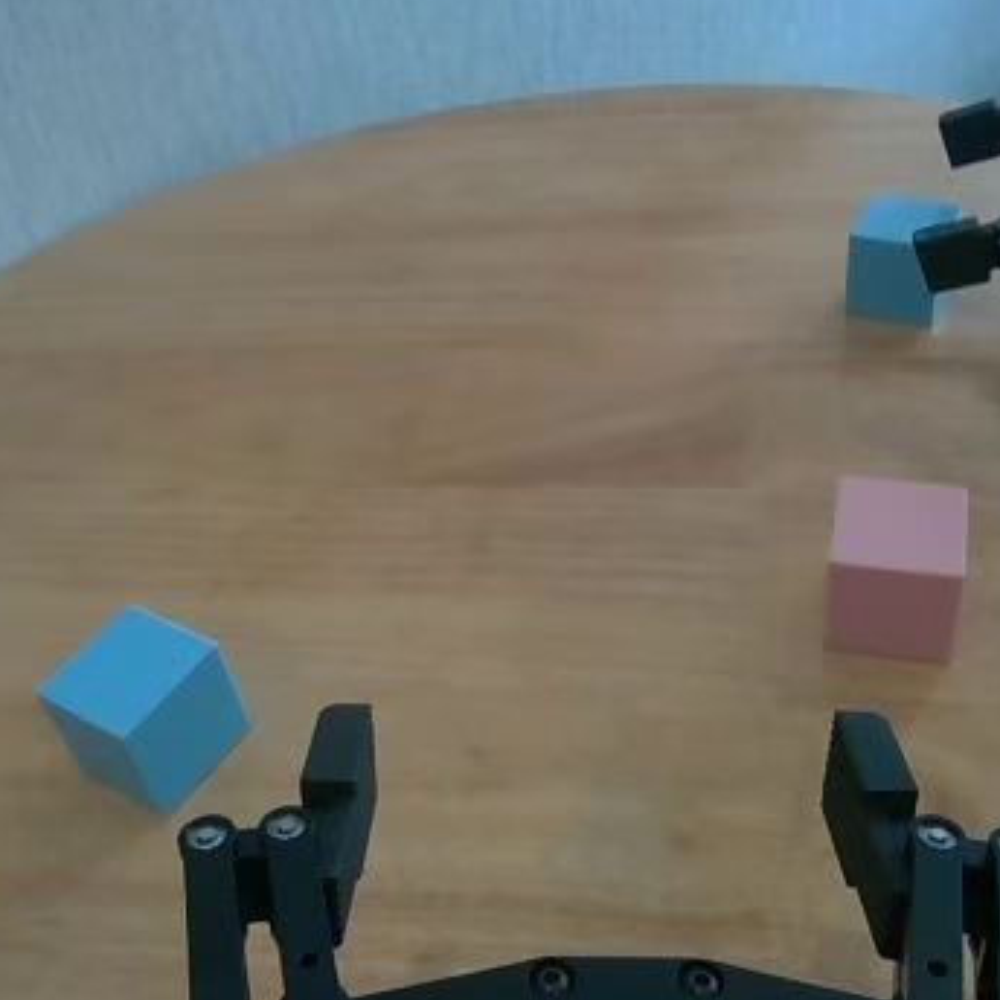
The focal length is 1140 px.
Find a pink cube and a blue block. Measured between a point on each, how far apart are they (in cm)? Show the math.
Pink cube: pixel (902, 530), depth ≈ 26.4 cm
Blue block: pixel (146, 704), depth ≈ 24.9 cm
Gap across the image ≈ 17.4 cm
Depth gap = 26.4 - 24.9 = 1.5 cm
Total distance = √(gap across the image² + depth gap²) = √(17.4² + 1.5²) = 17.5 cm
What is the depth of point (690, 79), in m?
0.915
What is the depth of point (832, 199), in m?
0.458
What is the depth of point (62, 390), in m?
0.413
